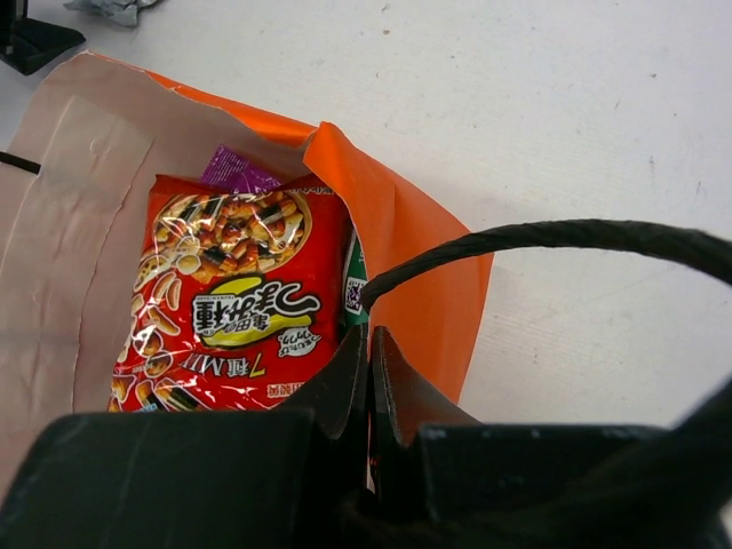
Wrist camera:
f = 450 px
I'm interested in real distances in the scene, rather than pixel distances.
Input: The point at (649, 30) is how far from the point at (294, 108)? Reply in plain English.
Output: The distance of the point at (294, 108) from the point at (649, 30) is about 33.5 cm.
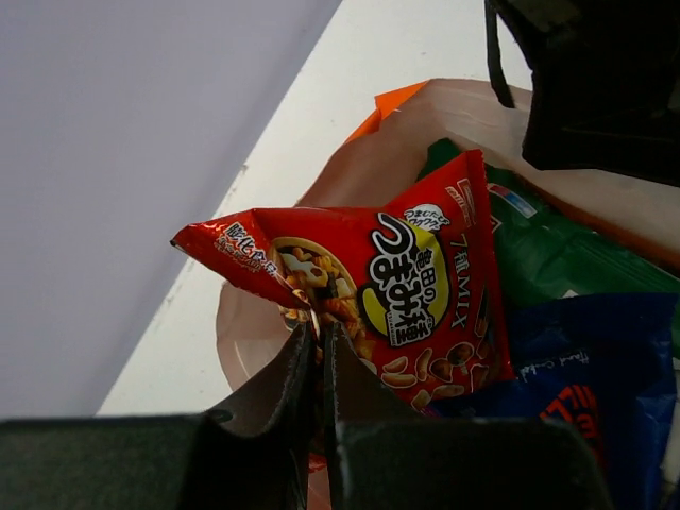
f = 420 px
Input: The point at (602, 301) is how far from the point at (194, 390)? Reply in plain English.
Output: The distance of the point at (194, 390) from the point at (602, 301) is about 51.8 cm.
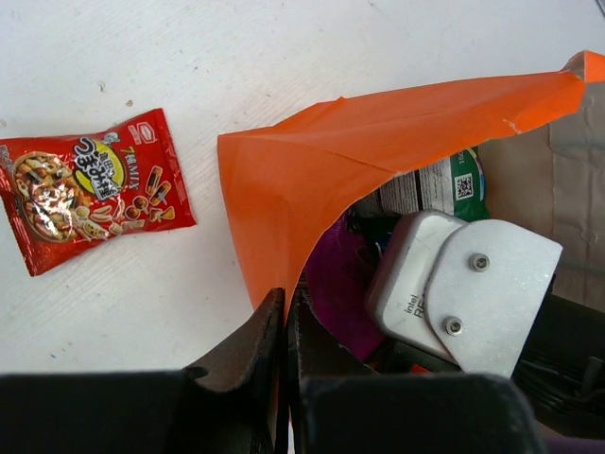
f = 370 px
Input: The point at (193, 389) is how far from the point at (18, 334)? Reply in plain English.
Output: The distance of the point at (18, 334) from the point at (193, 389) is about 40.5 cm.
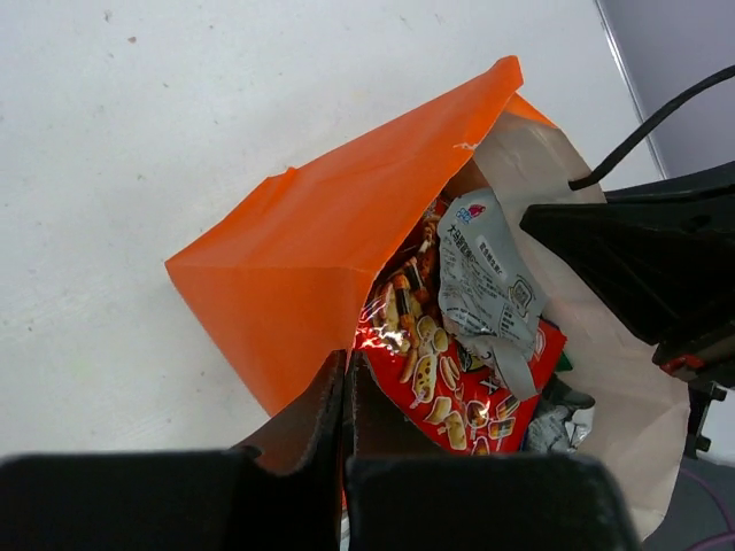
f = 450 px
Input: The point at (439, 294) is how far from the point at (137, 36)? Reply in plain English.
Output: The distance of the point at (137, 36) from the point at (439, 294) is about 39.1 cm.
